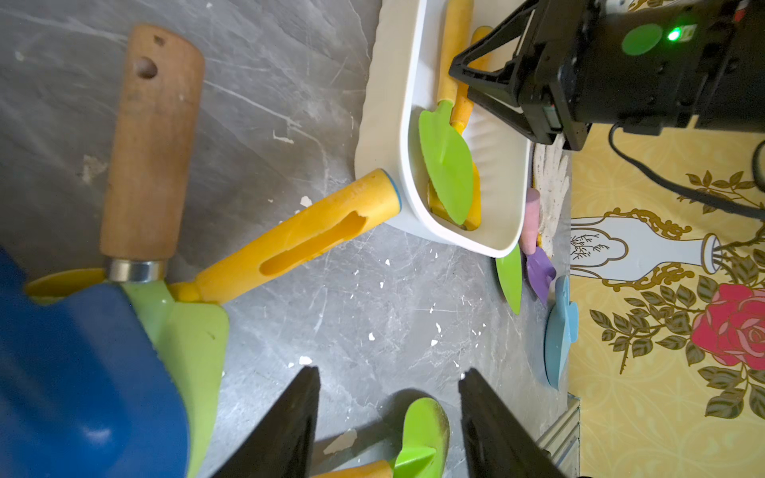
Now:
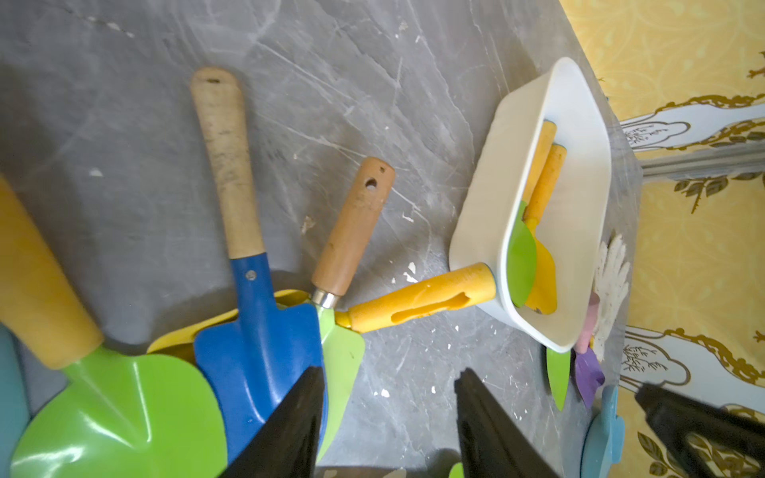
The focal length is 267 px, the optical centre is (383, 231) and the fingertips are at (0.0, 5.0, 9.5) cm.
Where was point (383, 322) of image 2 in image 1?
[252, 280]
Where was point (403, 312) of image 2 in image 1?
[275, 259]
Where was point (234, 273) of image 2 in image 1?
out of view
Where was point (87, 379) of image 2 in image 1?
out of view
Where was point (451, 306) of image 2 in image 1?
[349, 235]
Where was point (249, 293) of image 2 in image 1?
out of view
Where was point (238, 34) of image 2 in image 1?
out of view
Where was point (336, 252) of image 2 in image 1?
[119, 195]
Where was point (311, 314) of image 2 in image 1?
[111, 298]
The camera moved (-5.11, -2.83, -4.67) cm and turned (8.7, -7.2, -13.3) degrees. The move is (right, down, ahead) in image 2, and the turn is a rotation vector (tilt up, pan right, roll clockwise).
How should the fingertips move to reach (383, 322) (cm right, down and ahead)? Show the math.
Match in image 1: (252, 280)
Lens distortion: small
With the camera's turn undone = (252, 280) rotated by (-8.7, 7.2, 13.3) degrees = (276, 292)
Disparity in x = 276 − 383 = -107 px
Pixels from centre = 276 − 383 = -107 px
Depth = (focal length × move right − pixels from centre × move ahead) / disparity = (267 × (-5.11) − (-107) × (-4.67)) / (-107) = (-1364.37 − 499.69) / (-107) = -1864.06 / (-107) = 17.4 cm
Right of the camera ≈ 0.0 cm
Down from the camera ≈ 5.6 cm
Offset = (right, down, depth) − fingertips = (0.0, 5.6, 17.4) − (0.0, 5.0, 9.5) = (0.0, 0.6, 7.9) cm
If I closed now, would that point be between the fingertips? no
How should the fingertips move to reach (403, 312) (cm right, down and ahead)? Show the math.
Match in image 1: (275, 259)
Lens distortion: small
With the camera's turn undone = (275, 259) rotated by (-8.7, 7.2, 13.3) degrees = (302, 277)
Disparity in x = 302 − 403 = -101 px
Pixels from centre = 302 − 383 = -81 px
Depth = (focal length × move right − pixels from centre × move ahead) / disparity = (267 × (-5.11) − (-81) × (-4.67)) / (-101) = (-1364.37 − 378.27) / (-101) = -1742.64 / (-101) = 17.3 cm
Right of the camera ≈ 1.3 cm
Down from the camera ≈ 4.9 cm
Offset = (right, down, depth) − fingertips = (1.3, 4.9, 17.3) − (0.0, 5.0, 9.5) = (1.3, -0.1, 7.8) cm
If I closed now, would that point be between the fingertips? no
